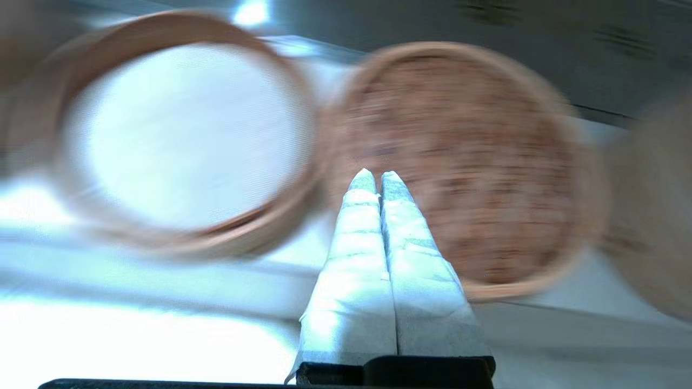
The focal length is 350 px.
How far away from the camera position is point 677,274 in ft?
1.158

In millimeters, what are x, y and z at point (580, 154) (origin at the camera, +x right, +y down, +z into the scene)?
(232, -45, 348)

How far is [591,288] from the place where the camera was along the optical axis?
1.315ft

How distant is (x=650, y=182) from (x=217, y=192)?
0.435m

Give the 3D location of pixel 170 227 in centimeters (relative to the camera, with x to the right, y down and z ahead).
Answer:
(-15.4, 2.4, 30.7)

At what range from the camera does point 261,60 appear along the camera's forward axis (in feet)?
1.235

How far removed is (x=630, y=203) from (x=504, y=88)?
19.1 cm

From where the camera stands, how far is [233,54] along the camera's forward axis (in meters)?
0.374

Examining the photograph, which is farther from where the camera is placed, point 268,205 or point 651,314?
point 651,314

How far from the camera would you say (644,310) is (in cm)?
39.8

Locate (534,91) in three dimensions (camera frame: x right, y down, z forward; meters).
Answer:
(0.197, -0.115, 0.368)

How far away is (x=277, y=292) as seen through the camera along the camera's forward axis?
0.369 m

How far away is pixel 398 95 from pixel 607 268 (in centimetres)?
32.1

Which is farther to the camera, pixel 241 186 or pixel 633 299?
pixel 633 299

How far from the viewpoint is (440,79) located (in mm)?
359

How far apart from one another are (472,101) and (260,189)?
0.744ft

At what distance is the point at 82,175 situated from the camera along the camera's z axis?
12.24 inches

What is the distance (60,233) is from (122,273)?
6.5 centimetres

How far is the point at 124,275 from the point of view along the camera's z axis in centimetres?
35.4

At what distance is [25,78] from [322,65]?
0.982ft

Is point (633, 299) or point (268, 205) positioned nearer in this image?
point (268, 205)
